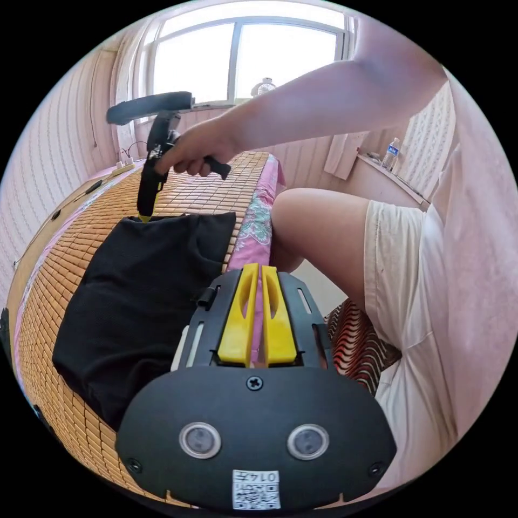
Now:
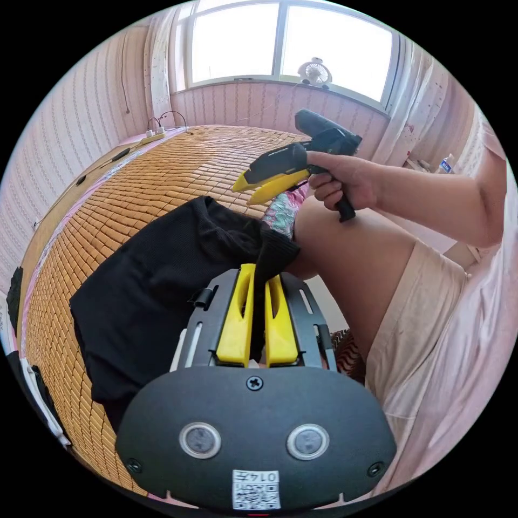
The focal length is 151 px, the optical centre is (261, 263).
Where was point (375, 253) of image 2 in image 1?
[343, 217]
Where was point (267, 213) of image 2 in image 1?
[247, 213]
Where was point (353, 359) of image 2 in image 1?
[356, 320]
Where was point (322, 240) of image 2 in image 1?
[298, 223]
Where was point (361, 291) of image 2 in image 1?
[340, 249]
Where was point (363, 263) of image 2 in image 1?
[335, 227]
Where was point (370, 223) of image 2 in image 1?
[333, 199]
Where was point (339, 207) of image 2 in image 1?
moved
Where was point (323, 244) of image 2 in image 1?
[300, 226]
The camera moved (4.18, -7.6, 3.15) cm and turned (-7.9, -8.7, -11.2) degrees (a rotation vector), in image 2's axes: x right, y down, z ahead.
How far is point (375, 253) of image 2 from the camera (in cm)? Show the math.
In image 1: (343, 217)
Lens distortion: too large to triangulate
Depth ≈ 20.6 cm
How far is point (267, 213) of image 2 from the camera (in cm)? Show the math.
In image 1: (247, 213)
Lens distortion: small
With the camera's turn undone = (247, 213) rotated by (7.9, 8.7, 11.2) degrees = (282, 189)
Shift in y = 189 − 213 = -24 px
Pixels from centre = 189 − 263 = -74 px
Depth = (focal length × move down − pixels from centre × move ahead) ÷ shift = (151 × (-7.6) − (-74) × 3.15) ÷ (-24) = (-1147.6 − (-233.1)) ÷ (-24) = -914.5 ÷ (-24) = 38.1 cm
